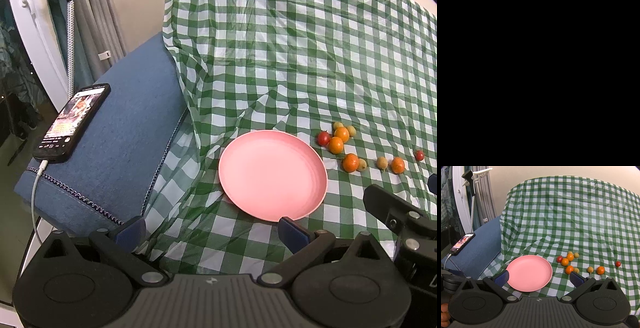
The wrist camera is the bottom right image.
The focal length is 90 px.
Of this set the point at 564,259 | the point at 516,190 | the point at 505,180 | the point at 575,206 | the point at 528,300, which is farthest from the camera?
the point at 505,180

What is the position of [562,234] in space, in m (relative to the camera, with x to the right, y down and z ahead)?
(0.146, -0.098, 0.593)

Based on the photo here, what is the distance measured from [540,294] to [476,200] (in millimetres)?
900

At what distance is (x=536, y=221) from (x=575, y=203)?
30.4 centimetres

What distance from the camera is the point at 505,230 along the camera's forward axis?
510 mm

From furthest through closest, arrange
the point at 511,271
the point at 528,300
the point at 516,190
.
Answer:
the point at 516,190, the point at 511,271, the point at 528,300

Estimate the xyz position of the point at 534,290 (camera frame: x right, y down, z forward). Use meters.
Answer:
(-0.019, 0.143, 0.305)

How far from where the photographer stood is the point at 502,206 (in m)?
0.946

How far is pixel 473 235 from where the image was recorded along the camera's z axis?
14.29 inches

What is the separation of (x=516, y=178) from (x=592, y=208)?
75.5cm

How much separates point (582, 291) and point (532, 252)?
0.452m

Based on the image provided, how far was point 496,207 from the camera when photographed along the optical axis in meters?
0.969

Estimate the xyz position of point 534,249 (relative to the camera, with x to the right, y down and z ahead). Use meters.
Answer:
(-0.028, 0.002, 0.526)

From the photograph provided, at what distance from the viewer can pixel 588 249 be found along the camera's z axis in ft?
1.615

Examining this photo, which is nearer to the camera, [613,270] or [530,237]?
[613,270]

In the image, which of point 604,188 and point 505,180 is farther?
point 505,180

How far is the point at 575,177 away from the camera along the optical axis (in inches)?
19.54

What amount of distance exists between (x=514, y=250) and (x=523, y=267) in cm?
13.9

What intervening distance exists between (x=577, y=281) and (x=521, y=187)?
0.757m

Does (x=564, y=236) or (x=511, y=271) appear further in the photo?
(x=564, y=236)

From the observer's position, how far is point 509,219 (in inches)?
22.05

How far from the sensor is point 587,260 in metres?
0.432

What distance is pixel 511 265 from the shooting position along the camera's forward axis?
1.348ft
